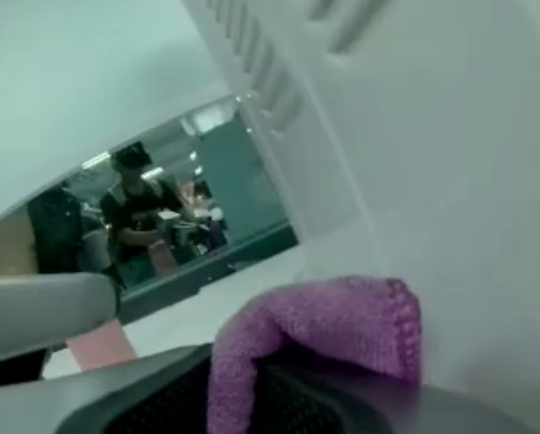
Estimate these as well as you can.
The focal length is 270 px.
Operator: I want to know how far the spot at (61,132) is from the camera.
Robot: Roughly 52.0 cm.
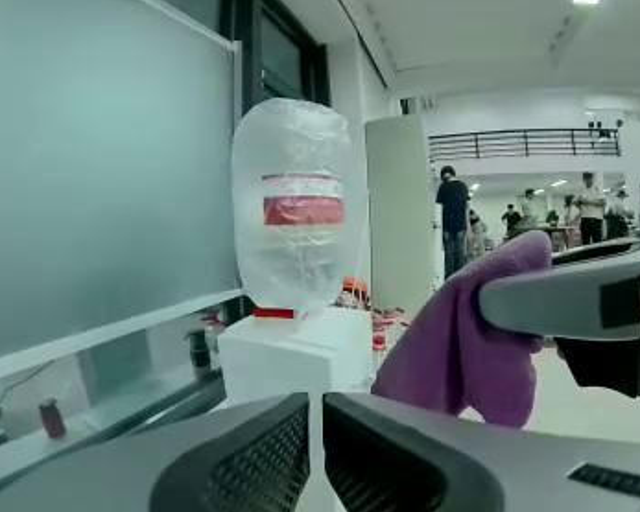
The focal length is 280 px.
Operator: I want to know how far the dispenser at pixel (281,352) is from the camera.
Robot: Roughly 50.9 cm.
